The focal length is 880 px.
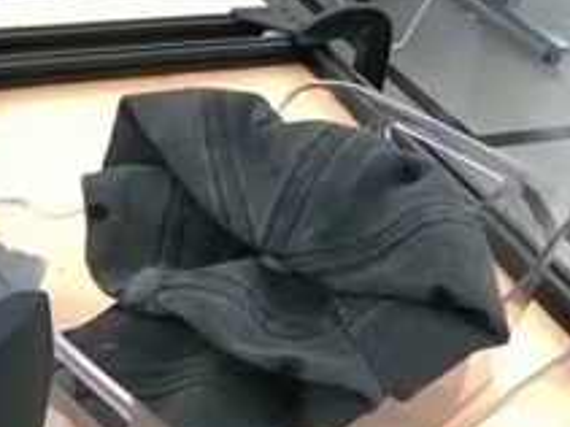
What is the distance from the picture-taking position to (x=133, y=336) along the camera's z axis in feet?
1.120

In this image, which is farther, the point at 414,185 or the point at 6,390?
the point at 414,185

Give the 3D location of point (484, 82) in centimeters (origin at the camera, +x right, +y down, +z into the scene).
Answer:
(61.7, -40.9, 271.9)

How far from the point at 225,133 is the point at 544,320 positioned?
23.4 cm

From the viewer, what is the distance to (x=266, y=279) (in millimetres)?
345

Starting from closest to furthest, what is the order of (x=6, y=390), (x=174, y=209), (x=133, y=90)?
(x=6, y=390) < (x=174, y=209) < (x=133, y=90)

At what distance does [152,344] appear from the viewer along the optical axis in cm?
33.8

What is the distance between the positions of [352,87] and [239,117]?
31.6 cm

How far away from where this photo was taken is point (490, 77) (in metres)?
2.759

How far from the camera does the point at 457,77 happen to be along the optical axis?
107.64 inches

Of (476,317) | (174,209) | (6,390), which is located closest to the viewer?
(6,390)

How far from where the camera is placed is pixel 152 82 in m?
0.697

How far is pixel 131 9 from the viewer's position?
2.596ft

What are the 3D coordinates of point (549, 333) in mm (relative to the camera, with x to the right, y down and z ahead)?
(146, 66, 495)

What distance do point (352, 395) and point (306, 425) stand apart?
0.020 meters

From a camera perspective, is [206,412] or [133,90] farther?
[133,90]

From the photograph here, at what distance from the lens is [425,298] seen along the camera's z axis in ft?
1.039

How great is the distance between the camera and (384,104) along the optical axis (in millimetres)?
650

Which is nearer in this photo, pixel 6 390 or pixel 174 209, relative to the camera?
pixel 6 390

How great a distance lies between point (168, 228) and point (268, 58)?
391 mm

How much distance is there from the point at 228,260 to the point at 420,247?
0.079 metres

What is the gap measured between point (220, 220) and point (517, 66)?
8.721ft

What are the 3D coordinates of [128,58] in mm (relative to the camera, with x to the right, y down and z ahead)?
(-128, -126, 691)
